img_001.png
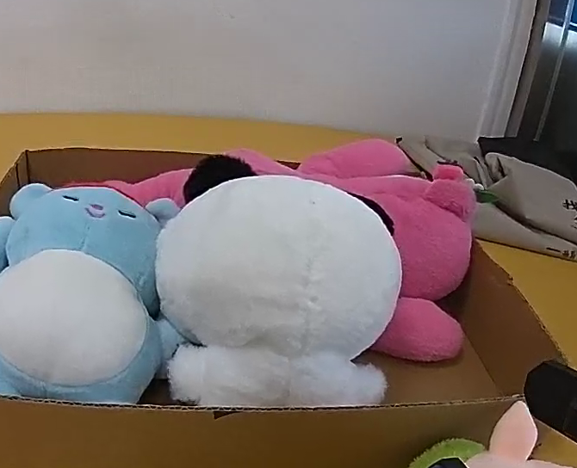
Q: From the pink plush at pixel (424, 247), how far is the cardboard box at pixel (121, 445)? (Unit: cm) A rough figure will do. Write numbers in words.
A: thirty-two centimetres
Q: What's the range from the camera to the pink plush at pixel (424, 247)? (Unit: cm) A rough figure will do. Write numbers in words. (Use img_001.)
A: forty-eight centimetres
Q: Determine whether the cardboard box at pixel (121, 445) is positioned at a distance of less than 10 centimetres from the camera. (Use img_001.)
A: nope
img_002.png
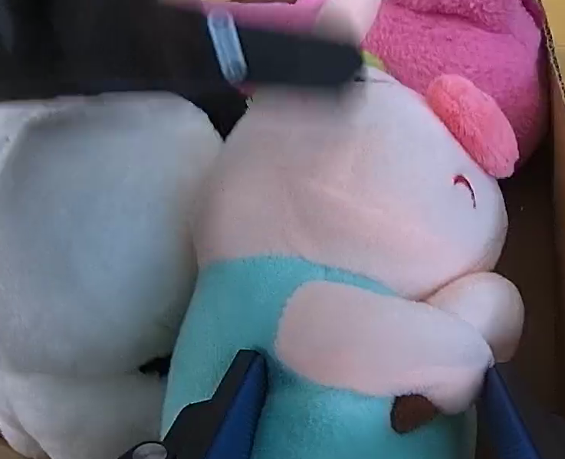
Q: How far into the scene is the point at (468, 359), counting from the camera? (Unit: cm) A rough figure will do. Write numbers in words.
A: ten centimetres
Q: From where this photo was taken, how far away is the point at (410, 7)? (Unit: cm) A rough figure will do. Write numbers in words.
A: eighteen centimetres
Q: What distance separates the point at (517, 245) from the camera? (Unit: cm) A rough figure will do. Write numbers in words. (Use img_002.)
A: twenty-two centimetres
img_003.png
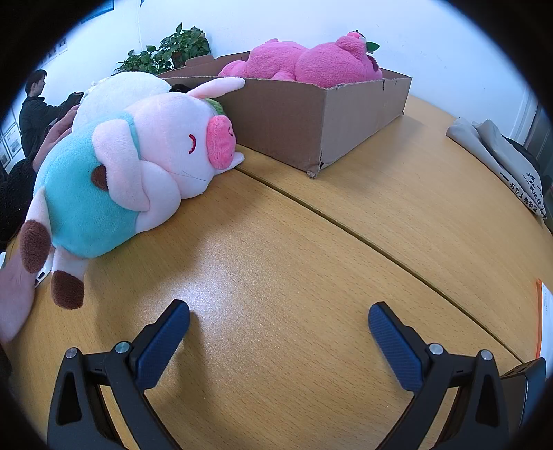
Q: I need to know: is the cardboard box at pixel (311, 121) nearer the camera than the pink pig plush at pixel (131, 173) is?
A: nope
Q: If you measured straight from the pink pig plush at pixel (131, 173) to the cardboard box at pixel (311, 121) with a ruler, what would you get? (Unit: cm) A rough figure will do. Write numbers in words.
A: fourteen centimetres
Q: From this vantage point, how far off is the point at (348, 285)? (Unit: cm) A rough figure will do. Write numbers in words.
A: thirteen centimetres
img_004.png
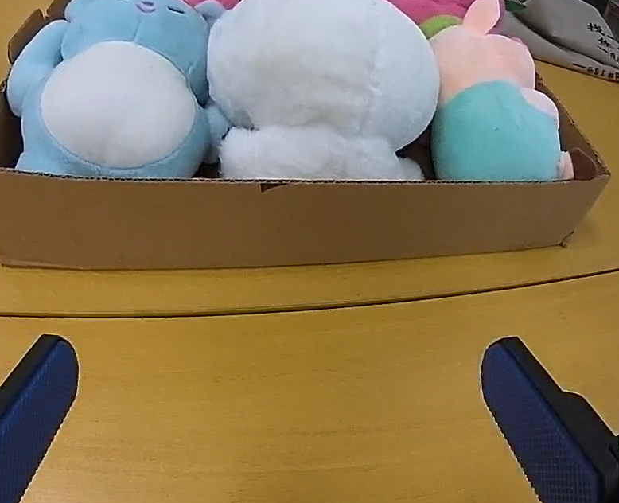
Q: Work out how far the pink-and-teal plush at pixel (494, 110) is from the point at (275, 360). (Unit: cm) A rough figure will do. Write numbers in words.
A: twenty-three centimetres
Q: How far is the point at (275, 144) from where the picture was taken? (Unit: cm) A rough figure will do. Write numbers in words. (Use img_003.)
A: twenty centimetres
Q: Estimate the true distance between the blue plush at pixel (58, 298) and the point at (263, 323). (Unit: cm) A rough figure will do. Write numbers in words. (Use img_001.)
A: twelve centimetres
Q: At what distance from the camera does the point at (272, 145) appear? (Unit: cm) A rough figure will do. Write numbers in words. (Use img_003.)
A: twenty centimetres
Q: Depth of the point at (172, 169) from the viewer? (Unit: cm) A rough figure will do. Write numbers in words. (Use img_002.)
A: sixteen centimetres
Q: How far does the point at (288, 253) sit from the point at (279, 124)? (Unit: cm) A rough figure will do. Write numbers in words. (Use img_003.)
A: twelve centimetres
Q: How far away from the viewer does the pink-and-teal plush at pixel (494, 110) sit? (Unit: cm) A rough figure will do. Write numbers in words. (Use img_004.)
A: thirty-two centimetres
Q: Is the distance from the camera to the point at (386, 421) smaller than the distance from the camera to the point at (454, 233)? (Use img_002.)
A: yep
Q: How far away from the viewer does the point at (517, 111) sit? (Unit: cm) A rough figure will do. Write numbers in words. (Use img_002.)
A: nineteen centimetres
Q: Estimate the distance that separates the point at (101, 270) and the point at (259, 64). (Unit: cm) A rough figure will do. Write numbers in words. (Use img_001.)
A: seventy-one centimetres
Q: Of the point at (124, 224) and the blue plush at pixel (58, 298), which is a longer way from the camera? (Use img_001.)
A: the point at (124, 224)
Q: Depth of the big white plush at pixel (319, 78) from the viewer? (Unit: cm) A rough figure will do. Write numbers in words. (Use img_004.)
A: twenty-eight centimetres
